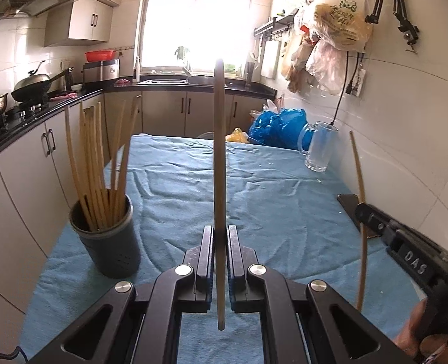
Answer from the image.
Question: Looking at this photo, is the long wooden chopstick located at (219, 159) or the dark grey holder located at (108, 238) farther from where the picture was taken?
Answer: dark grey holder

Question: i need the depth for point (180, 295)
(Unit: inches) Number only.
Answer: 2.7

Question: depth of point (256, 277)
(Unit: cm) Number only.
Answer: 7.4

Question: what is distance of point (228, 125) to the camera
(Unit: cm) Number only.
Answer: 156.9

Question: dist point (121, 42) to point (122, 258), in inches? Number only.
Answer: 87.6

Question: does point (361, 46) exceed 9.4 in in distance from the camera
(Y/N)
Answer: Y.

